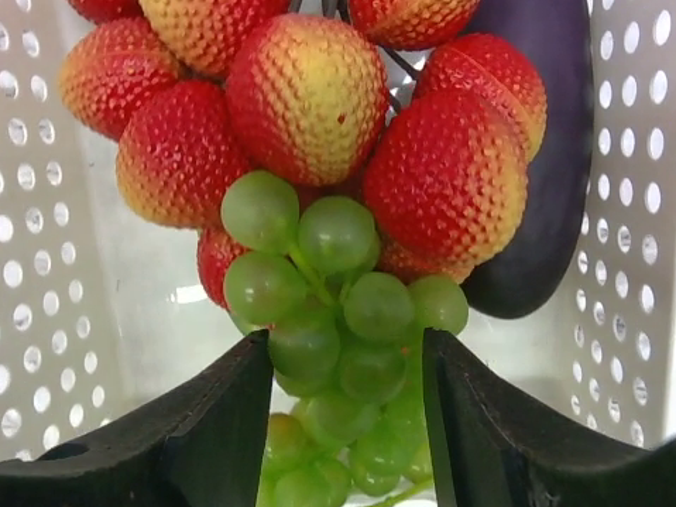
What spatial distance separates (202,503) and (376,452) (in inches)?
3.72

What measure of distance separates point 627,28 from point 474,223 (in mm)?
92

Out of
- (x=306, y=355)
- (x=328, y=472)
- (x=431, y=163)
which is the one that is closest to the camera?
(x=431, y=163)

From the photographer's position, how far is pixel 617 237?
17.3 centimetres

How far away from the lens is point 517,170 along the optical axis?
0.385 ft

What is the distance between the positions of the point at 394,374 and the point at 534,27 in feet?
0.376

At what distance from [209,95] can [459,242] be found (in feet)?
0.229

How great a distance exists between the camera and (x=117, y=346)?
0.241m

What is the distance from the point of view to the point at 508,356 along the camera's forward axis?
0.232 metres

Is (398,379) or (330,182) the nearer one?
(330,182)

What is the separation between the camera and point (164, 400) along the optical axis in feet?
0.326

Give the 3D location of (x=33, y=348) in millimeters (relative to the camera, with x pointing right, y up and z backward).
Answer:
(-103, -32, -190)

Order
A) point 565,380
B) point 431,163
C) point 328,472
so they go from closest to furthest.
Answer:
1. point 431,163
2. point 328,472
3. point 565,380

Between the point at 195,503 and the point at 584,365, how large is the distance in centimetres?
17.0

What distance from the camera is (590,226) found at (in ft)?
0.631

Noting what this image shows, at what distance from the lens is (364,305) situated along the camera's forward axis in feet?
0.456

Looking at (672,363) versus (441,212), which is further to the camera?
(672,363)

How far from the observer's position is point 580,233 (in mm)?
201

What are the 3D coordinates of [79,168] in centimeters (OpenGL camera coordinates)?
(-10.1, 3.3, -22.3)

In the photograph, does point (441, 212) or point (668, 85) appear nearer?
point (441, 212)

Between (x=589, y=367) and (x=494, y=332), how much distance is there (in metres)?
0.041

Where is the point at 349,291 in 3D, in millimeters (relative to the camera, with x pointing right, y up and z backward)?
(3, -10, -143)

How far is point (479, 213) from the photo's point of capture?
0.117 meters
